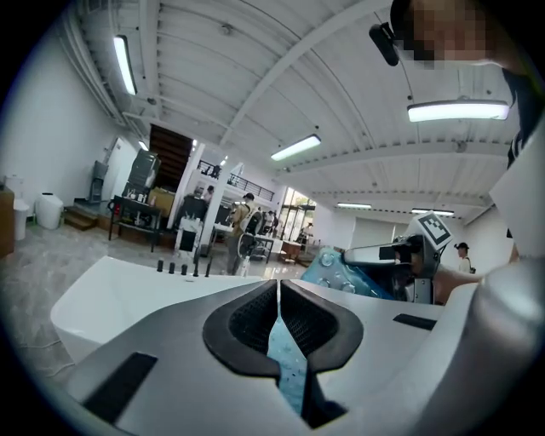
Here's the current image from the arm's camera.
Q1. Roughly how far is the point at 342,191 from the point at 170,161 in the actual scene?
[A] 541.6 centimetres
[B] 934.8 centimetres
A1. A

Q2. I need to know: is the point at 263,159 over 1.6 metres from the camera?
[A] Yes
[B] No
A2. A

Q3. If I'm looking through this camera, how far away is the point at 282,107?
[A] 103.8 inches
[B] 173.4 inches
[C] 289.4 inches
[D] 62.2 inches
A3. D

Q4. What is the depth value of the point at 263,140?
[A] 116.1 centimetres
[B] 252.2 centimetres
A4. B

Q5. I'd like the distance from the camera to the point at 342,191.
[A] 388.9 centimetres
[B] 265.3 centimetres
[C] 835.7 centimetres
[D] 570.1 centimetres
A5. A

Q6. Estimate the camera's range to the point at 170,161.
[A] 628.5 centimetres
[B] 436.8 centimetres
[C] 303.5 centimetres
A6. C

